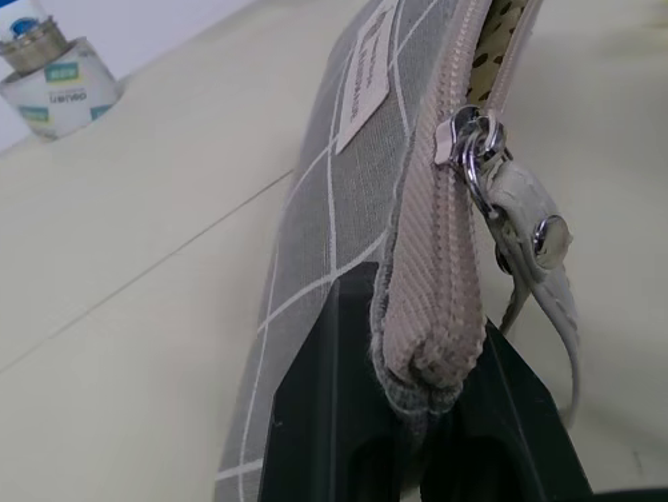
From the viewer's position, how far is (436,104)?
3.17 inches

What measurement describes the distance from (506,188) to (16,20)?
524 mm

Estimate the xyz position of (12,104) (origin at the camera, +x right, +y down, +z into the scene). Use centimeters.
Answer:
(-31.0, -14.1, 50.3)

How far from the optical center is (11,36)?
1.505ft

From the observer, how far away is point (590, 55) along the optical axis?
249mm

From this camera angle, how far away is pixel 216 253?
0.843 feet

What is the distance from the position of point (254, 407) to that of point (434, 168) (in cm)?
8.8

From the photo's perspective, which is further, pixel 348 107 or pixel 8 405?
pixel 8 405

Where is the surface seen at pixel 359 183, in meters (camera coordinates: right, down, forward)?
(0.006, -0.016, 0.127)

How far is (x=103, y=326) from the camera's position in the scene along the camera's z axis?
0.247 metres

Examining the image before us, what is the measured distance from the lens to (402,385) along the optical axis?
61 millimetres

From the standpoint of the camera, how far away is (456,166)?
7.2 centimetres

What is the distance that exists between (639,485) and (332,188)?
98mm

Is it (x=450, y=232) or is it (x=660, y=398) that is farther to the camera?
(x=660, y=398)

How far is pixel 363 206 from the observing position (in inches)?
4.73

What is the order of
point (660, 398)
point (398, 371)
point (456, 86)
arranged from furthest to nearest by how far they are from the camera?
1. point (660, 398)
2. point (456, 86)
3. point (398, 371)

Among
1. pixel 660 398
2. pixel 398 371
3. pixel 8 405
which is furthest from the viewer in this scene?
pixel 8 405

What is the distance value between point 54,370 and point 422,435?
22.1 cm

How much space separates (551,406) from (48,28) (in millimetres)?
543

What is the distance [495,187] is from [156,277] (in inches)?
8.74

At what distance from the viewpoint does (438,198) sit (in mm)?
71

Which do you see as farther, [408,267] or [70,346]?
[70,346]

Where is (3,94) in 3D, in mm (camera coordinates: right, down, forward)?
(-315, -150, 495)
